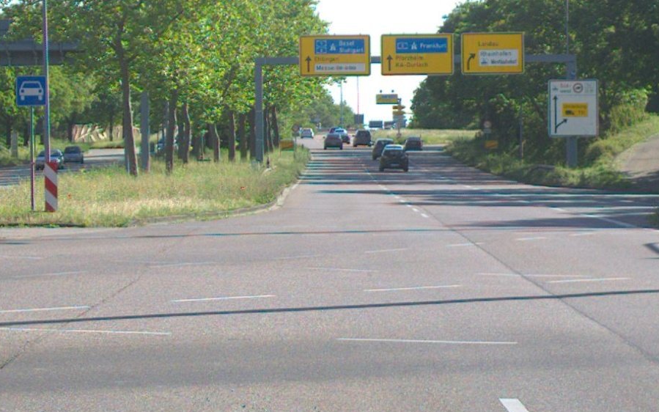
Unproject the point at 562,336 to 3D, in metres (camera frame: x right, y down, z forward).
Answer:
(1.92, 1.07, 20.78)

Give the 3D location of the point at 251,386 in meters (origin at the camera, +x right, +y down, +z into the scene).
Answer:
(-0.51, 1.18, 16.45)

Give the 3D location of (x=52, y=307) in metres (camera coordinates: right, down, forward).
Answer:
(-2.69, 0.98, 24.37)

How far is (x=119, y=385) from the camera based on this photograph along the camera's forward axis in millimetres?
16462

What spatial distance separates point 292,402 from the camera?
15497mm

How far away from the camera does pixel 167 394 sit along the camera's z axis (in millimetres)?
15960

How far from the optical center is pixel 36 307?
2435 centimetres

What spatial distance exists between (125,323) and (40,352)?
3.07 m

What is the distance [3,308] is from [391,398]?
9.29 m

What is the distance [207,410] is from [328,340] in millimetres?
5300

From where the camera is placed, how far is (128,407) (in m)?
15.1

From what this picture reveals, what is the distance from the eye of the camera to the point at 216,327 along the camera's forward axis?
2141 cm

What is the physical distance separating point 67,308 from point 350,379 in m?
7.85

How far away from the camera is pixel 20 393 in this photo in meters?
16.0

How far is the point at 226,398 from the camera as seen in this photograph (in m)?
15.6

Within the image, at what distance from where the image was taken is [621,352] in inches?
759
